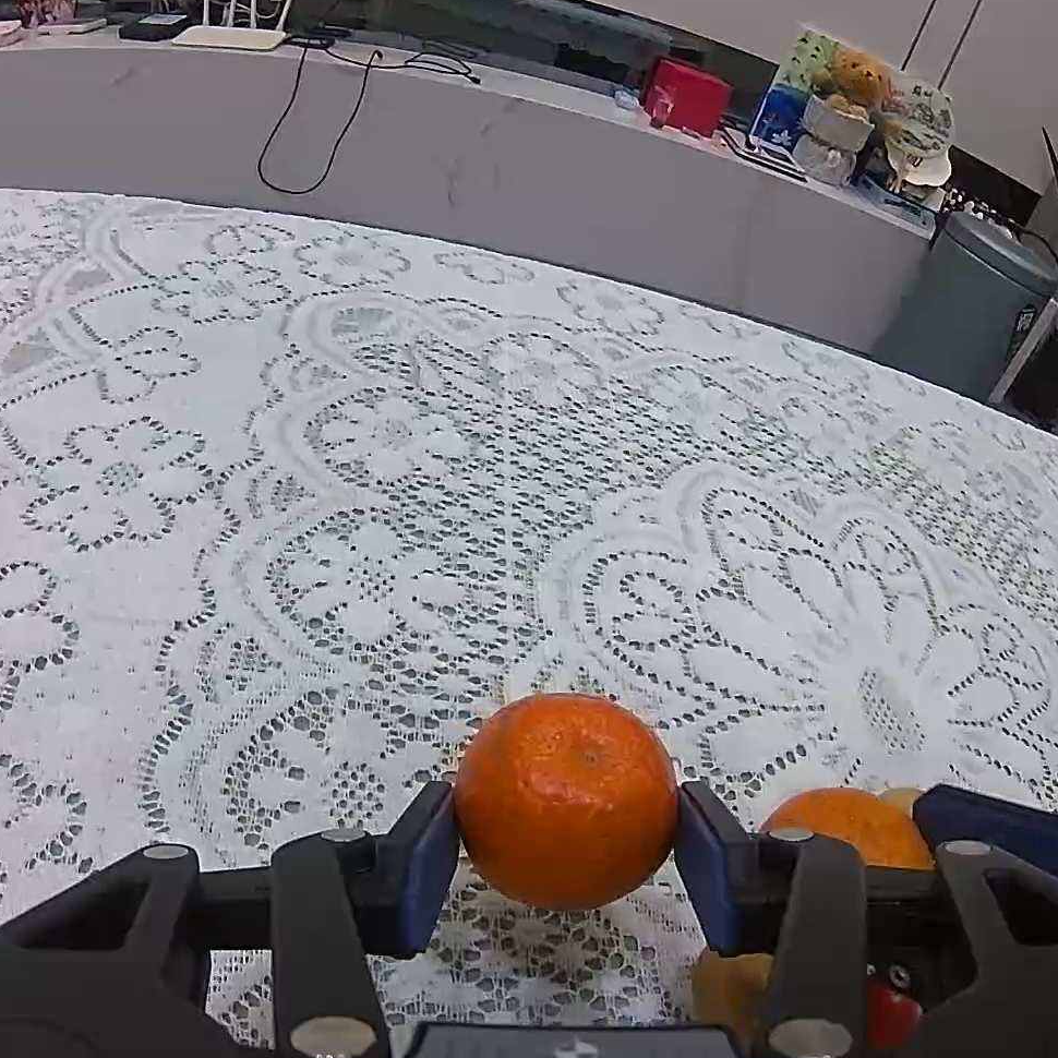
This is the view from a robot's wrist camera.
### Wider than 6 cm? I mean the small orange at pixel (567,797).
no

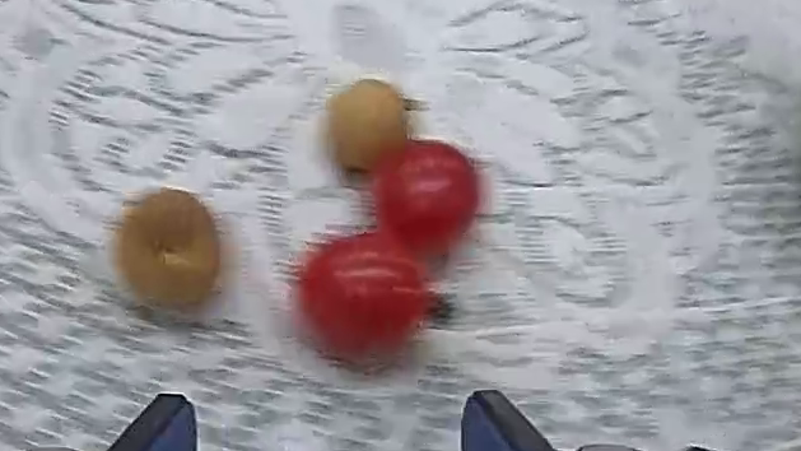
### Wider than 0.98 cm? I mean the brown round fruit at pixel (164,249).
yes

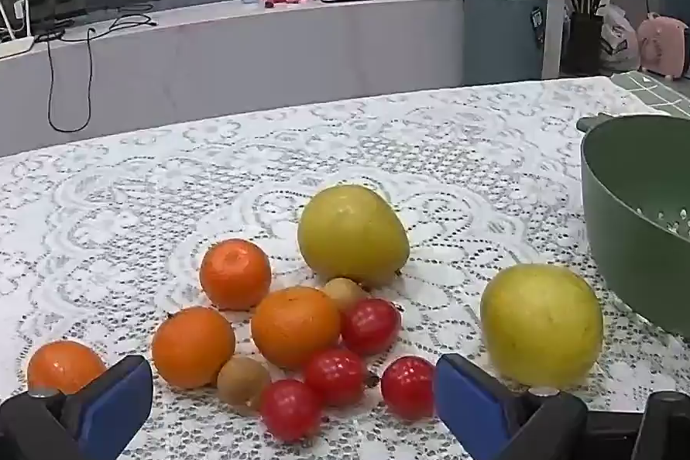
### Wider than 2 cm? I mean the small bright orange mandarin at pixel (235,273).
yes

